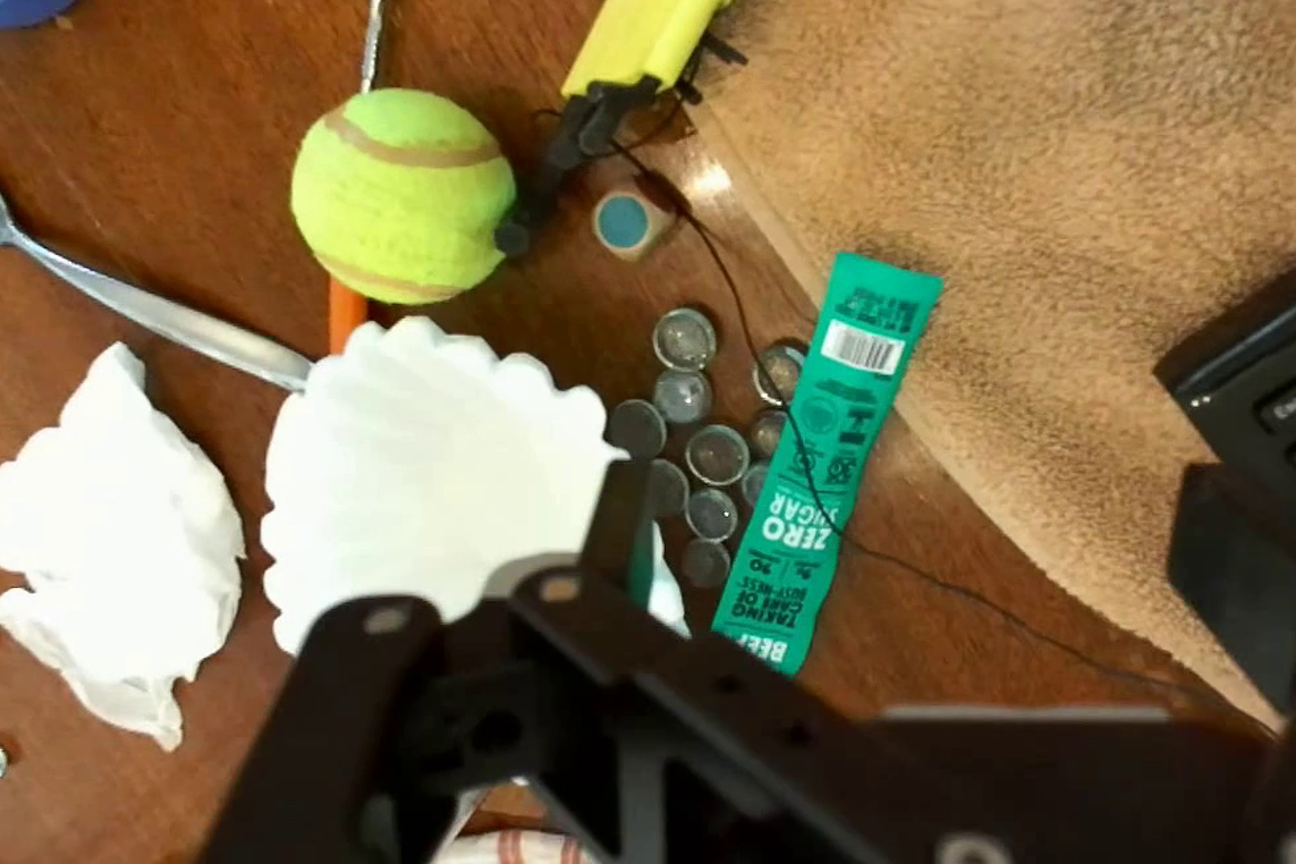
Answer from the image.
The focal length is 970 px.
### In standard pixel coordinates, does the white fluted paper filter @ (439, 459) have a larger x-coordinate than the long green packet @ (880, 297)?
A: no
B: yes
A: no

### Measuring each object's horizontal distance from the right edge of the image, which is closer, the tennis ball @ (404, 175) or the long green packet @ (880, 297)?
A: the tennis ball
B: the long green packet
B: the long green packet

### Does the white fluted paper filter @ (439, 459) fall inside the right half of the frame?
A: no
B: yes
A: no

